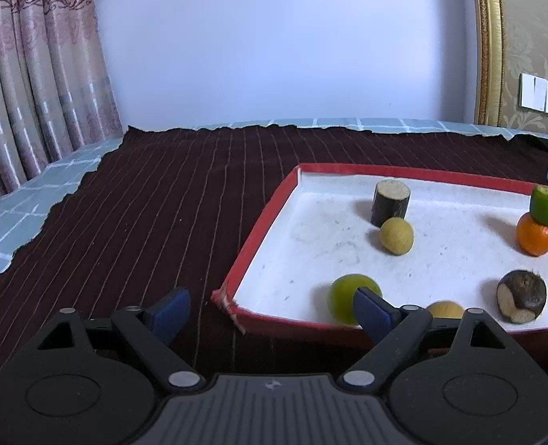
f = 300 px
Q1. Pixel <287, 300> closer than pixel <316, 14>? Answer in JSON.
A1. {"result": true}

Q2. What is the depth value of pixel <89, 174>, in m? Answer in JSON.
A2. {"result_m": 0.459}

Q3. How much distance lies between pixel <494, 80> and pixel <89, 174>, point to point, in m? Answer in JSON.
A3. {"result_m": 0.901}

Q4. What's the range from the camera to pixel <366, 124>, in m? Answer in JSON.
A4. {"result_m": 0.534}

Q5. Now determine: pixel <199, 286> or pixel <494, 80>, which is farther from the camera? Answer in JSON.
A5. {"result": "pixel <494, 80>"}

